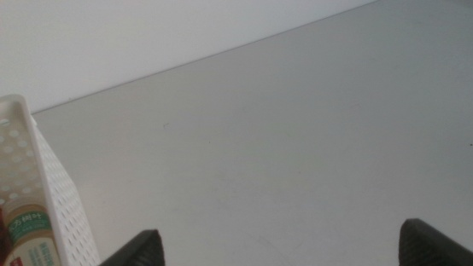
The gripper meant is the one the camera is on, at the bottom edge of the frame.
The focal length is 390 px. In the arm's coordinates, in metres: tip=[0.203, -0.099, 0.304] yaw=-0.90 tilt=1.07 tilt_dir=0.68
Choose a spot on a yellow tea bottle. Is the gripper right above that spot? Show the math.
Yellow tea bottle: at (27, 254)
Spot straight below the gripper: below the image
Offset right in the image ≈ -0.242 m
Offset up in the image ≈ 0.114 m
Image right, in the arm's axes = (cos(yaw), sin(yaw)) = (cos(-0.90), sin(-0.90)) = (0.622, -0.783)
Image up, in the arm's axes = (-sin(yaw), cos(yaw)) = (0.783, 0.622)
Move = offset right · image right + offset up · image up = -0.242 · (0.622, -0.783) + 0.114 · (0.783, 0.622) = (-0.061, 0.260) m
Goal = tip + move = (0.203, -0.099) + (-0.061, 0.260) = (0.142, 0.161) m
Distance to move = √((-0.061)² + 0.260²) = 0.267 m
Lined up (within 0.02 m)? 0.267 ≥ 0.02, so no
